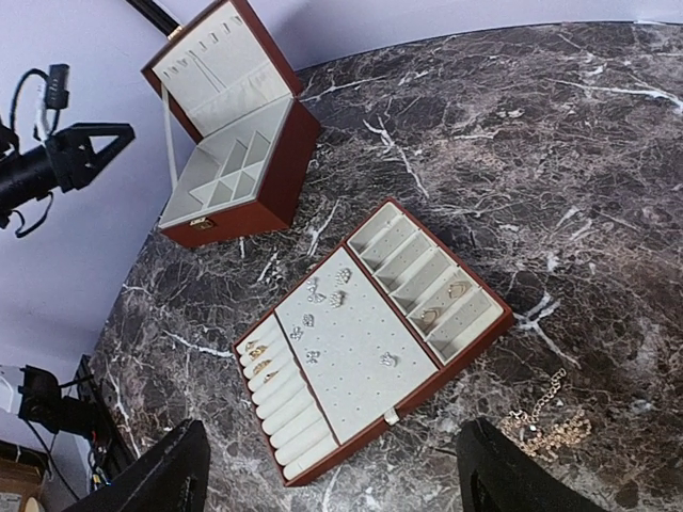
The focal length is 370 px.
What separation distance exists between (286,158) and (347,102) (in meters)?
0.137

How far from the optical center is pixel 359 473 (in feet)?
0.791

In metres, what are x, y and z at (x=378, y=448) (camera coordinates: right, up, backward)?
(0.035, -0.141, -0.243)

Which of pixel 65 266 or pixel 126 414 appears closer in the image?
pixel 126 414

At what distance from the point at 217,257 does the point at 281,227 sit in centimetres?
12.0

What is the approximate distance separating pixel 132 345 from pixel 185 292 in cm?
15.1

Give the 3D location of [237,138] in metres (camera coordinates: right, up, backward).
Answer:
(-0.148, 0.187, -0.544)

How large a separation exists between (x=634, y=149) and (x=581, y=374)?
0.189 metres

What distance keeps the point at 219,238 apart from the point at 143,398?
256 millimetres

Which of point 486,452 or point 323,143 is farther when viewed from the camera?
point 323,143

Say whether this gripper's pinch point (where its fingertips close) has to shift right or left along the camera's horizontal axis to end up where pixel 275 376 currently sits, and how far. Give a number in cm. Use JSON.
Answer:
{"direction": "left", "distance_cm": 4.8}

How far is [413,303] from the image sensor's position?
0.859 feet

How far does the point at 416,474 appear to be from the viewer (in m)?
0.218

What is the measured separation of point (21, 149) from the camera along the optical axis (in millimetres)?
508

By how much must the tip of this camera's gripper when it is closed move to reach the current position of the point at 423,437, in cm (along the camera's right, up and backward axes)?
(6.4, -7.5, -13.6)

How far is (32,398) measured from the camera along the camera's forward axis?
38.6cm

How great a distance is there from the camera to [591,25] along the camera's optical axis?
0.961 feet

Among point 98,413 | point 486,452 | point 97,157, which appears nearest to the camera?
point 486,452

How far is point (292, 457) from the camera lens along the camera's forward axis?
0.838 feet

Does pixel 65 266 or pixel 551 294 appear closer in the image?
pixel 551 294

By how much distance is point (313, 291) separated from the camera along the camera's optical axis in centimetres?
32.0

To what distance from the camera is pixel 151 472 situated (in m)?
0.064

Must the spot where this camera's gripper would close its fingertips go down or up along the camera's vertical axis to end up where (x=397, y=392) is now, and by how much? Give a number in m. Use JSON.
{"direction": "down", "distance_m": 0.039}

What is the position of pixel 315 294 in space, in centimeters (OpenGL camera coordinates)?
(-1.4, -3.3, -31.8)

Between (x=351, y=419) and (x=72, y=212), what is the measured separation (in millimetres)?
683

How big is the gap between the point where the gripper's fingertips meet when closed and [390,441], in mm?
175

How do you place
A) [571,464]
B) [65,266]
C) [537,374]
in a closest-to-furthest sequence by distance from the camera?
[571,464], [537,374], [65,266]
